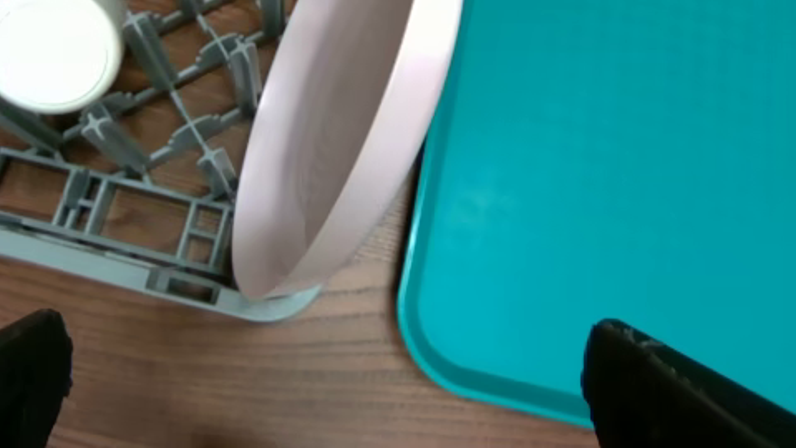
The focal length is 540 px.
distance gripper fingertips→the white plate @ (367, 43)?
16.9 cm
